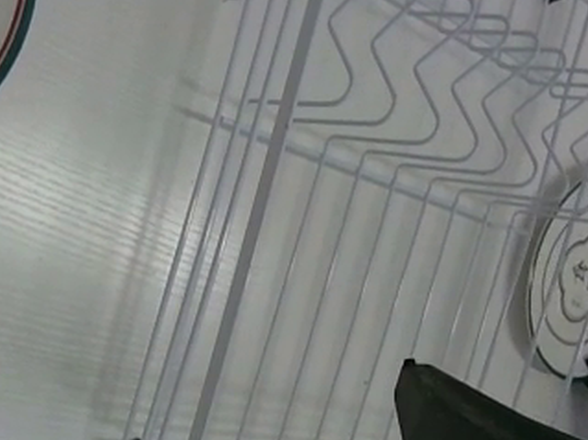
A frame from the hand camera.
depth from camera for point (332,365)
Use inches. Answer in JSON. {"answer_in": 19.1}
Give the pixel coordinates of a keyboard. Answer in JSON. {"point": null}
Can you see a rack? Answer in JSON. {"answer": true}
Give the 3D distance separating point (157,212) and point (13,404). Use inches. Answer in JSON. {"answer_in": 5.1}
